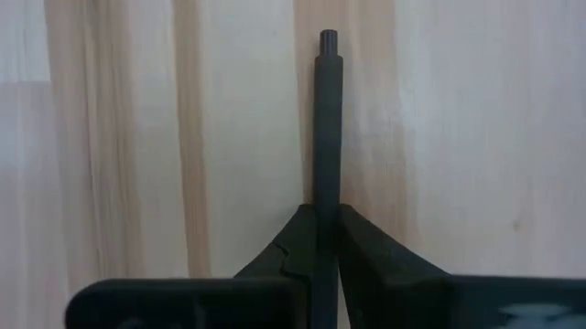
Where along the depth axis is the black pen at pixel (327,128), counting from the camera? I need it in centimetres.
9.6 cm
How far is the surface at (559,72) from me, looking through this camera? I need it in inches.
4.2 in
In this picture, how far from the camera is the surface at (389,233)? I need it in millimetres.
106 mm
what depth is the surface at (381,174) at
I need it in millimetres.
105 mm
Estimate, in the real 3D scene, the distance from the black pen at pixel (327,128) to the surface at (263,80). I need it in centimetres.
2.7 cm
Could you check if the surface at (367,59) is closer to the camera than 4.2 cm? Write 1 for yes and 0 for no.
0
